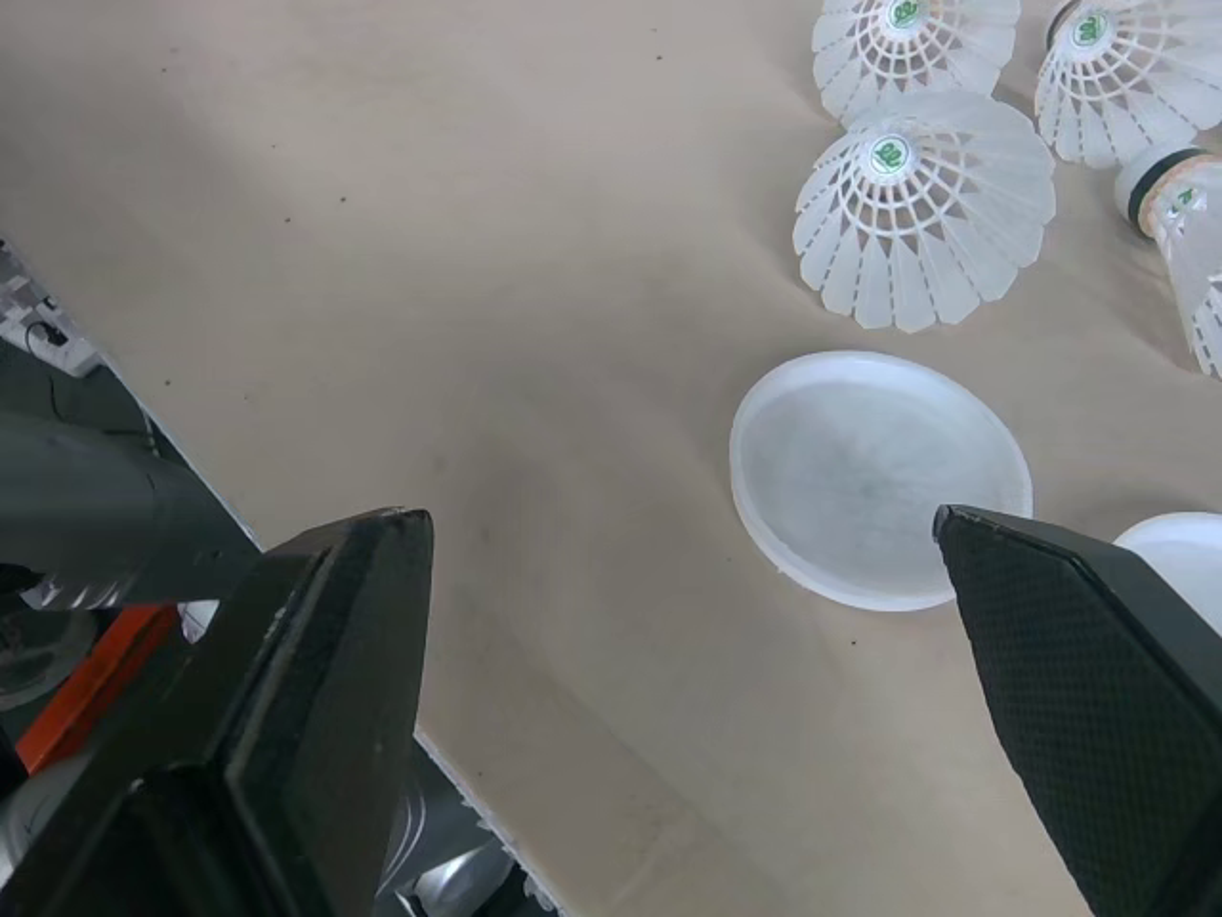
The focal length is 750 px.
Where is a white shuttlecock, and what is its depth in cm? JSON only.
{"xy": [927, 209], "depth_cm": 21.1}
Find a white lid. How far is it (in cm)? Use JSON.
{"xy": [850, 444], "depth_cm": 17.2}
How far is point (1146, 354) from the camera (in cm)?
19.5
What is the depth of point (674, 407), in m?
0.183
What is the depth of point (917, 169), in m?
0.211
